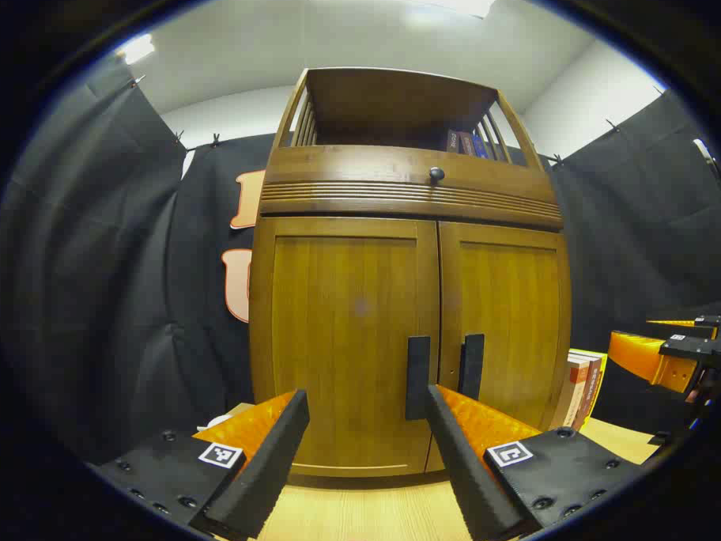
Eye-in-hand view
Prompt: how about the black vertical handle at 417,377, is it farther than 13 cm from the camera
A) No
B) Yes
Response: B

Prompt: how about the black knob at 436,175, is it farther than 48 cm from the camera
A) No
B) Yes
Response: A

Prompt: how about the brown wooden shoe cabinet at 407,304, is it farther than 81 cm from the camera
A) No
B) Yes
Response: A

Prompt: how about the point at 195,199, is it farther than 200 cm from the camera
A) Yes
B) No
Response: B

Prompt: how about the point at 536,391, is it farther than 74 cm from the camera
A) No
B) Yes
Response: A

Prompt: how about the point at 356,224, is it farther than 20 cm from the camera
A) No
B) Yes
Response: B

